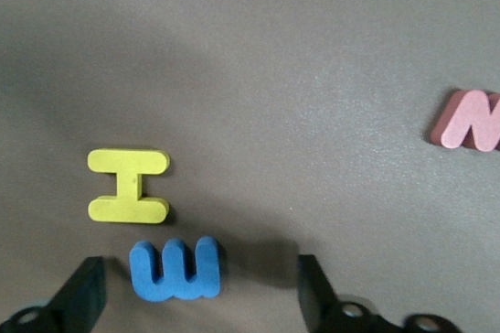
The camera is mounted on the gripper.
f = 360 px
The Euclidean distance from the gripper fingertips to the small yellow letter seen at (128, 164) is 5.9cm.
